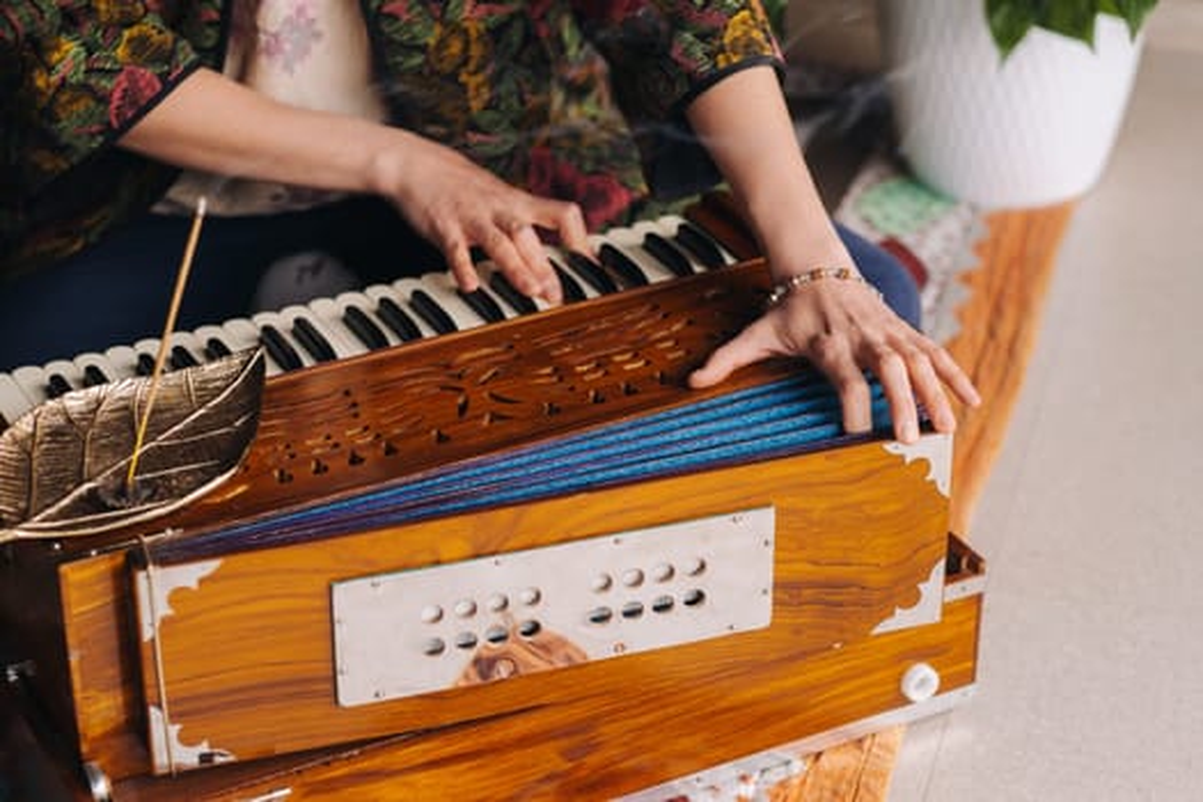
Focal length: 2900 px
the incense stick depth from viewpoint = 1.68 metres
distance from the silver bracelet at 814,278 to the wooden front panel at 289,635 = 0.42 metres
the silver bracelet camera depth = 1.82 metres
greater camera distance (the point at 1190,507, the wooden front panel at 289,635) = The point at 1190,507
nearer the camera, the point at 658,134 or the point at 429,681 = The point at 429,681
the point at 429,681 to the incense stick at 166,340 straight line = 0.25 metres
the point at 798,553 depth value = 1.72 metres
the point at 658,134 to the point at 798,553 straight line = 0.42 metres
